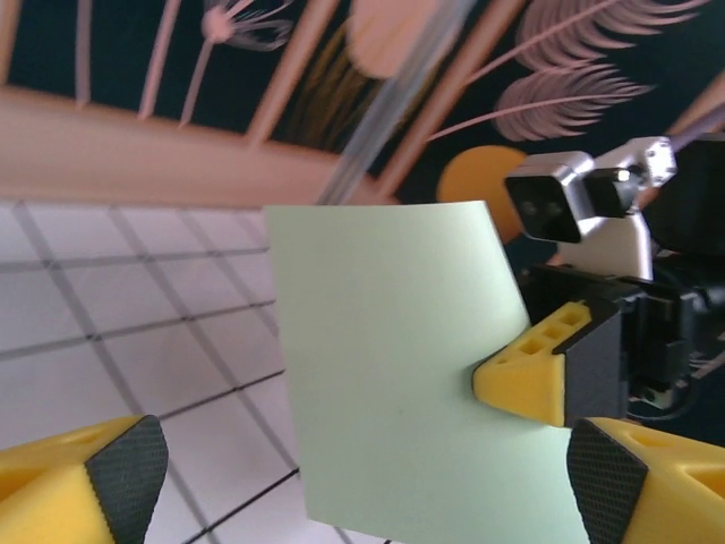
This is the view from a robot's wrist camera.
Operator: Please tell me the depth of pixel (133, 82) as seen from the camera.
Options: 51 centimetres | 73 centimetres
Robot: 51 centimetres
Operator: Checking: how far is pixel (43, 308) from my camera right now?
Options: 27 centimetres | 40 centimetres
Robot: 40 centimetres
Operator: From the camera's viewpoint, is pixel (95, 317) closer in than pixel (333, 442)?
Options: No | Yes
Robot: No
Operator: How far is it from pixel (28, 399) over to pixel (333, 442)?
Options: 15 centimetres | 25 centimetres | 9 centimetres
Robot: 25 centimetres
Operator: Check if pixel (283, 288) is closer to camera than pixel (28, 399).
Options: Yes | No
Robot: Yes
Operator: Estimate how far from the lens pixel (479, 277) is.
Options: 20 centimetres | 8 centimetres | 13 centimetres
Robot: 20 centimetres
